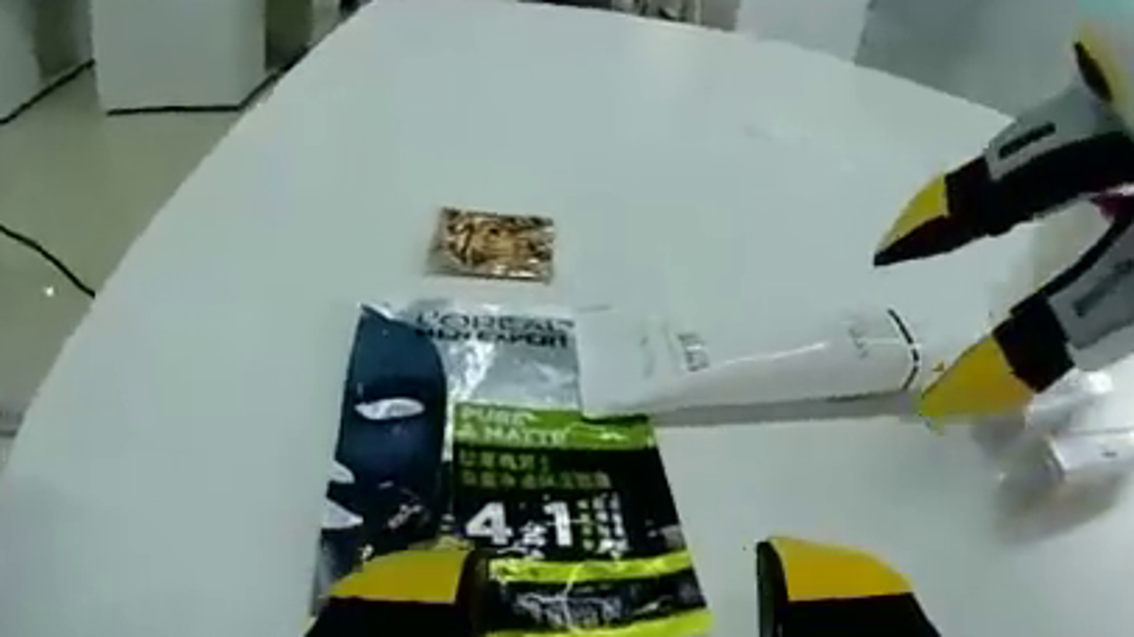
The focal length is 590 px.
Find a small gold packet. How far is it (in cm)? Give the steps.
Position in the image: (495, 241)
Edge pixels: (432, 239), (554, 252)
Apparent size = √((554 − 432)² + (252 − 239)²) = 123 px
Real size ≈ 6.5 cm
Depth = focal length × real size / apparent size = 590 × 6.5 / 123 = 31.2 cm
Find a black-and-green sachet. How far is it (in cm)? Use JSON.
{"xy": [518, 476], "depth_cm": 19.0}
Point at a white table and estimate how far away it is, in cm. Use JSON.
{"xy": [615, 127], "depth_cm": 47.9}
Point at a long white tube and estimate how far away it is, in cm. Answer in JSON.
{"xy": [755, 370], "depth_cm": 23.6}
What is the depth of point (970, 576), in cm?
17.8
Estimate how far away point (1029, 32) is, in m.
2.06
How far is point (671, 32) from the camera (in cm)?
88.4
